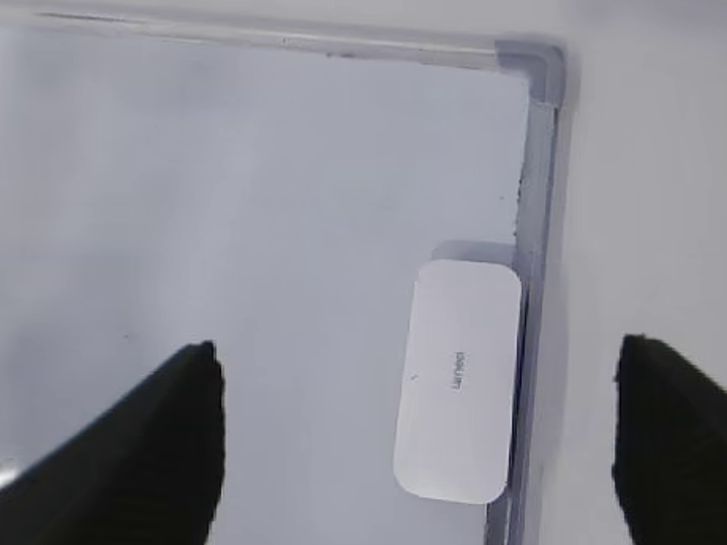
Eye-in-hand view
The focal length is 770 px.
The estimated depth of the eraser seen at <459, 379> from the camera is 16.6 in.
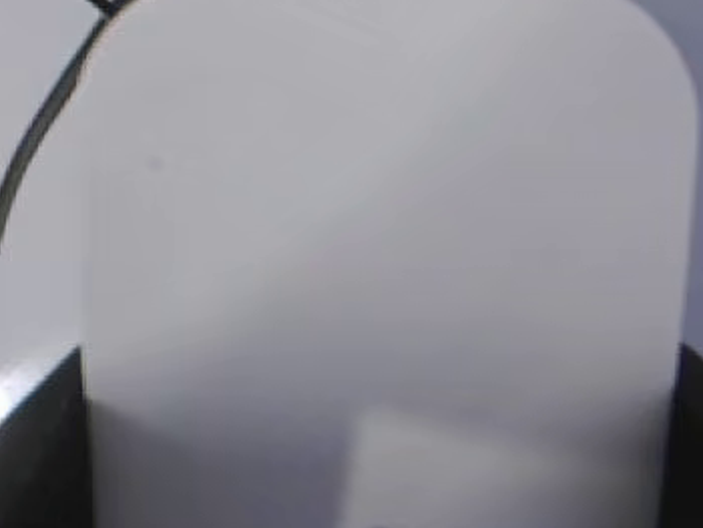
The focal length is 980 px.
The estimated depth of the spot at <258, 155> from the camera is 3.7 in.
